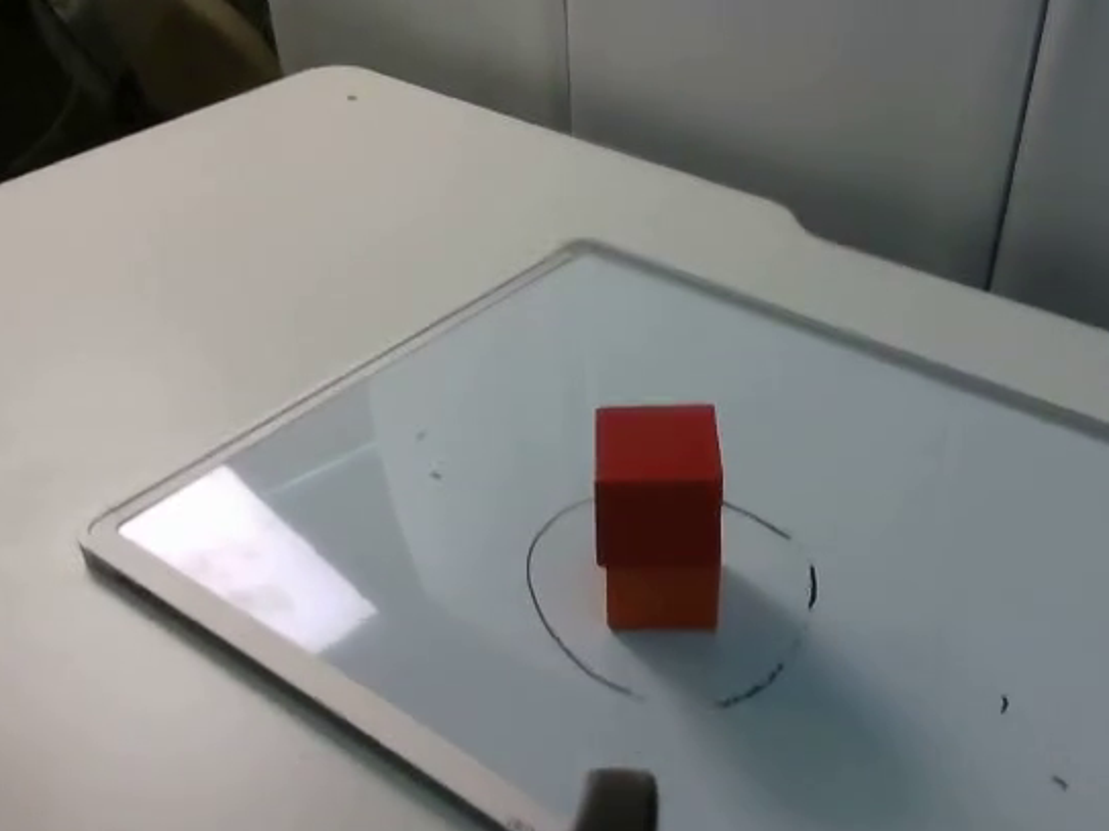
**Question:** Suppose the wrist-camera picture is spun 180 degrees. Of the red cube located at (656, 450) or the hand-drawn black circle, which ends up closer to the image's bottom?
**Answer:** The red cube.

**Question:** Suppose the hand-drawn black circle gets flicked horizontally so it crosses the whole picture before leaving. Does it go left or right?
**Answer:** Left.

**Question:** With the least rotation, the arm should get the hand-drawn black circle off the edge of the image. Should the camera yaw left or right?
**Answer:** Left.

